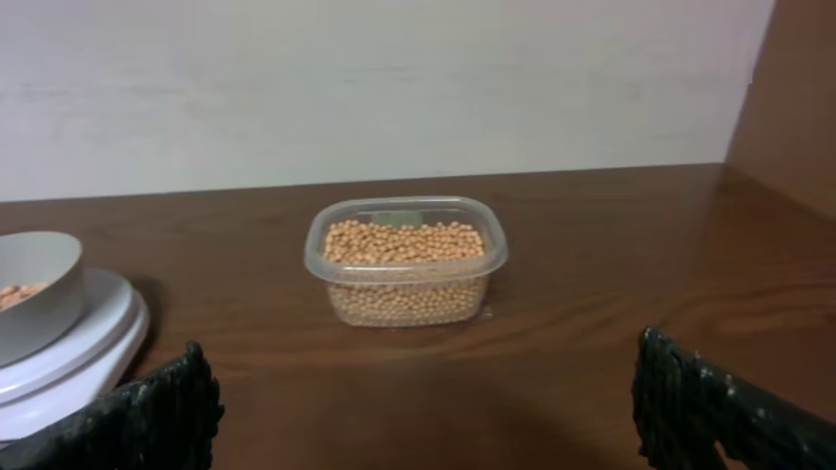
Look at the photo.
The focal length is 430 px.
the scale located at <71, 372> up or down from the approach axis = Down.
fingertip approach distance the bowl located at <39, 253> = 22.5cm.
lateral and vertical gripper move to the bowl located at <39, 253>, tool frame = 30.2cm to the left, 8.4cm down.
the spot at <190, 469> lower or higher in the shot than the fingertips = Lower.
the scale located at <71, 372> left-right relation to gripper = Left.
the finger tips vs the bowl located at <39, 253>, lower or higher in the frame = Lower.
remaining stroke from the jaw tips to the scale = 14.8cm.
